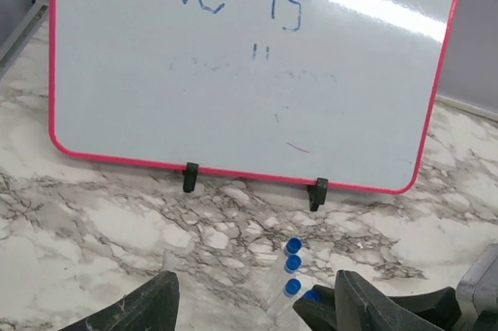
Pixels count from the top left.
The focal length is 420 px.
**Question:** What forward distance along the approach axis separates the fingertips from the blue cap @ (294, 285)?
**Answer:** Approximately 4.5 inches

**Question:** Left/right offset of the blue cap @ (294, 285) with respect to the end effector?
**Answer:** 0.8 inches to the right

